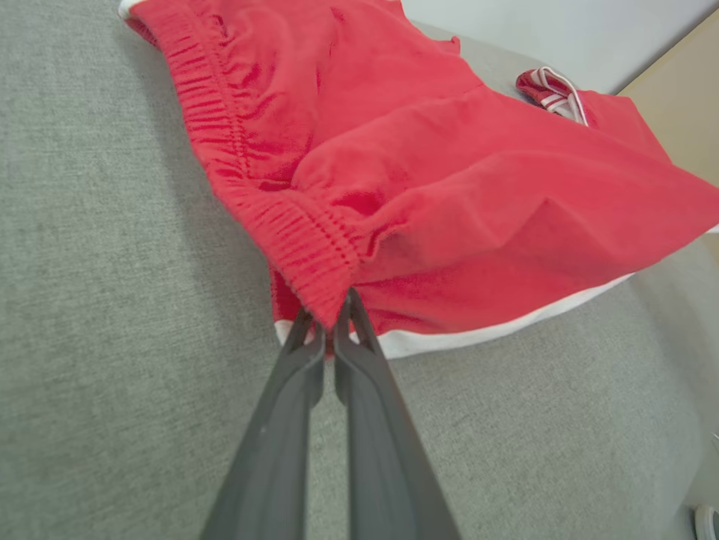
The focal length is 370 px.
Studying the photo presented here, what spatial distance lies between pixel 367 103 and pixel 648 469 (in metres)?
0.276

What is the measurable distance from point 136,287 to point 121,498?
61 mm

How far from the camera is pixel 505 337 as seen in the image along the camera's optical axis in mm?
195

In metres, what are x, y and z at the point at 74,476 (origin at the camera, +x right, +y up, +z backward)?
(-0.073, -0.053, -0.081)

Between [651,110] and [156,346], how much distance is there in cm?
129.3

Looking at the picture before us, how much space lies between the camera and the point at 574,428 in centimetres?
19.6

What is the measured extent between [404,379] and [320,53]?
16.3cm

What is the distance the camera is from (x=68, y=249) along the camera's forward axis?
10.4 centimetres

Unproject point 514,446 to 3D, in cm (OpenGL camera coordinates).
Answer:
(7.1, -8.1, -16.6)

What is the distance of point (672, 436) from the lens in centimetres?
26.0

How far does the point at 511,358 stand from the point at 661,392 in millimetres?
174

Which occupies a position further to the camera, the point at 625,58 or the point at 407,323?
the point at 625,58

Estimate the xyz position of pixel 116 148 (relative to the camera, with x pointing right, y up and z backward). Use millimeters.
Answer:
(-91, 46, -127)

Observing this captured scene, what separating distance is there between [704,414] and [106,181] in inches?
17.94

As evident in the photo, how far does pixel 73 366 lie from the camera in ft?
0.300

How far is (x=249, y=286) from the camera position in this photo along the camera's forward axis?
0.130 metres

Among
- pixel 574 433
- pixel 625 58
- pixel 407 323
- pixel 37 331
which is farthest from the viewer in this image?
pixel 625 58

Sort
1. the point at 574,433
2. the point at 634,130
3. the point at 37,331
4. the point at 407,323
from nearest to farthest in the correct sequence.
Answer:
the point at 37,331
the point at 407,323
the point at 574,433
the point at 634,130

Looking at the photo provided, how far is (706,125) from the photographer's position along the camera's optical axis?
927 millimetres

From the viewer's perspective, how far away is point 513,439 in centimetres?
16.8

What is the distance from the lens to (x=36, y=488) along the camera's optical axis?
7.6cm

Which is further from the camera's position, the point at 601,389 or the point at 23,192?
the point at 601,389

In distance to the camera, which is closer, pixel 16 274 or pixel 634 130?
pixel 16 274
